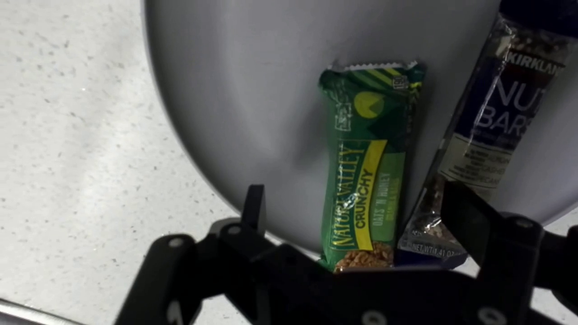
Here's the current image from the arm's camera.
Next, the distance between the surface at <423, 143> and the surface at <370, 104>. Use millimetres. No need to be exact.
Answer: About 54 mm
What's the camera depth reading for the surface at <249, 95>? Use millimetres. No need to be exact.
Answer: About 175 mm
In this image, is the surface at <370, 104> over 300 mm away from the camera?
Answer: No
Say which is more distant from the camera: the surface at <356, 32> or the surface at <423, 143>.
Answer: The surface at <423, 143>
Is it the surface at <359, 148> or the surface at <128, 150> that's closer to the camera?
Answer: The surface at <359, 148>
